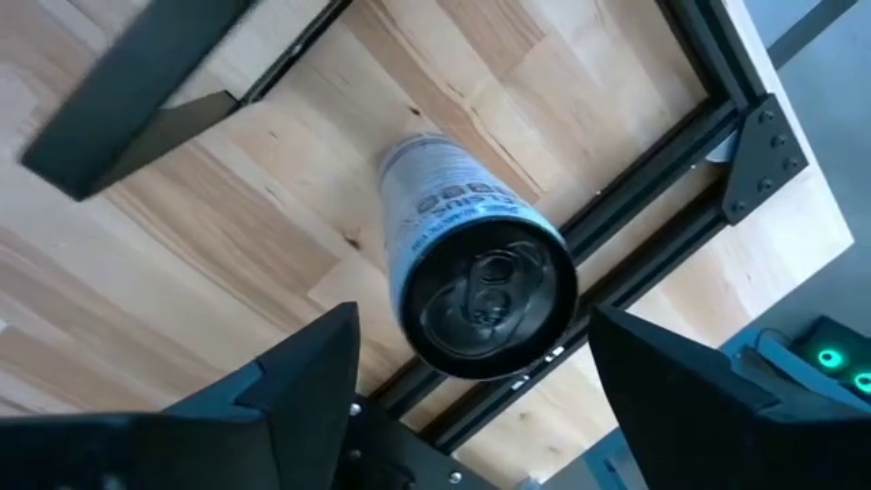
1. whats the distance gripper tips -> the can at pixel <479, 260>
approximately 23 mm
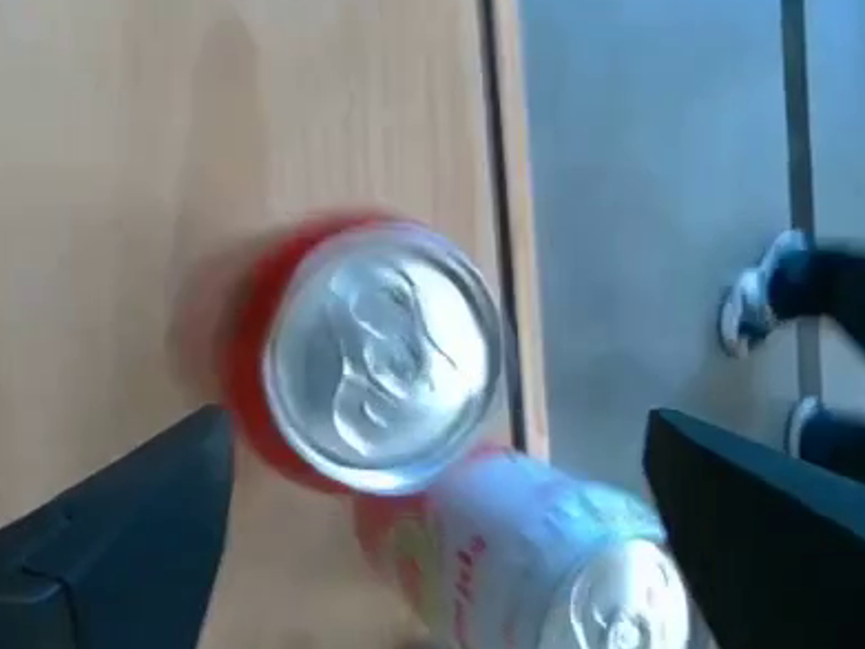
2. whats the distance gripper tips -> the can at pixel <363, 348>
approximately 87 mm
